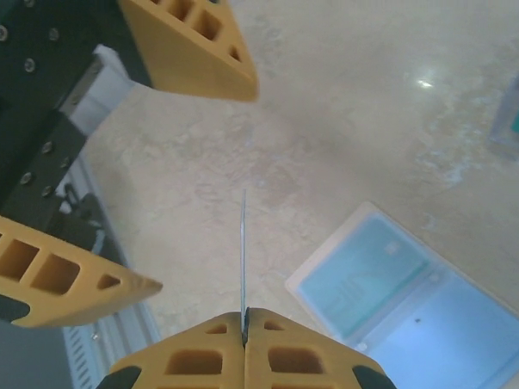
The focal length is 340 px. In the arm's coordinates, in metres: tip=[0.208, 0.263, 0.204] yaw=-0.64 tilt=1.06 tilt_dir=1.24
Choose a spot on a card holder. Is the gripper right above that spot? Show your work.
Card holder: at (402, 301)
Going straight down, the gripper lands at: (382, 368)
Offset right in the image ≈ 0.024 m
Offset up in the image ≈ 0.044 m
Image right, in the arm's axes = (cos(yaw), sin(yaw)) = (cos(-0.64), sin(-0.64)) = (0.802, -0.597)
Image up, in the arm's axes = (-sin(yaw), cos(yaw)) = (0.597, 0.802)
Move = offset right * image right + offset up * image up = 0.024 * (0.802, -0.597) + 0.044 * (0.597, 0.802) = (0.046, 0.021) m
New position = tip + move = (0.208, 0.263) + (0.046, 0.021) = (0.254, 0.284) m
Length of the move = sqrt(0.046^2 + 0.021^2) = 0.051 m
Lined up (within 0.02 m)? 0.051 >= 0.02, so no
